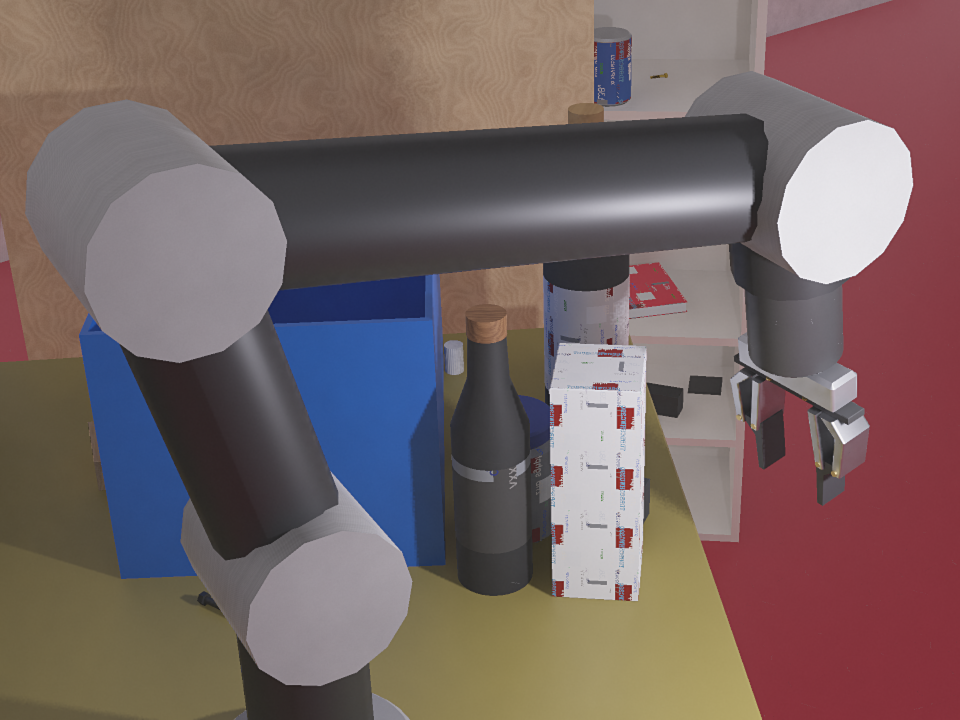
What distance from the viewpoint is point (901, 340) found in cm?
348.7

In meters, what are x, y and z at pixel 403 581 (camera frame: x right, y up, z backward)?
(-0.045, -0.131, -0.927)

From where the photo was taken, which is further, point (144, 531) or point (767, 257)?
point (144, 531)

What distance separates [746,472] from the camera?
303.3cm

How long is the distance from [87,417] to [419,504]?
41.8cm

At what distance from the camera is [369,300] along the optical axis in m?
1.563

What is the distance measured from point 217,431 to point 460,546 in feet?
1.334

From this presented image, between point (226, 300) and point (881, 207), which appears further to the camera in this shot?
point (881, 207)

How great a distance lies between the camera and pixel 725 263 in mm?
2867

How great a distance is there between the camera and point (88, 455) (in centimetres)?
142.8

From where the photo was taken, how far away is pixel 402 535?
124.6 centimetres

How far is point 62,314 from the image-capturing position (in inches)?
75.57

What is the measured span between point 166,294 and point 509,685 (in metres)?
0.475

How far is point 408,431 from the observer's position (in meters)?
1.200

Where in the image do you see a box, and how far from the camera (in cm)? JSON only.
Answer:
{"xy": [597, 470], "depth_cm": 115.8}

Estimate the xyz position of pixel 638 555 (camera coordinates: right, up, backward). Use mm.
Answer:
(120, -148, -1189)

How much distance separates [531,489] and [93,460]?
1.399 ft

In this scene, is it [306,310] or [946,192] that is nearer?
[306,310]
